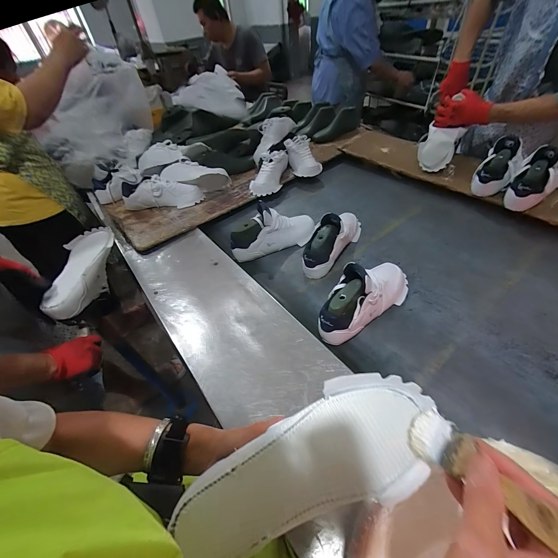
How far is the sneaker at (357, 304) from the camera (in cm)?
59.3
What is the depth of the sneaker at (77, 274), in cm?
70.7
